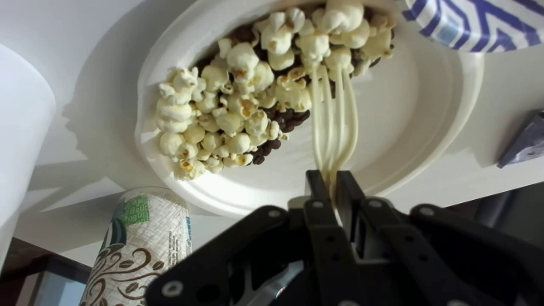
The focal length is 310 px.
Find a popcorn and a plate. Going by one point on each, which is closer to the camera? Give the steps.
Popcorn: pixel (230, 123), depth: about 18.0 cm
Plate: pixel (407, 140), depth: about 24.3 cm
Depths: 18.0 < 24.3
Answer: popcorn
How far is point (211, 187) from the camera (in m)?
0.249
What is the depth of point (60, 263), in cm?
193.7
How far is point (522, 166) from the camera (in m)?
0.312
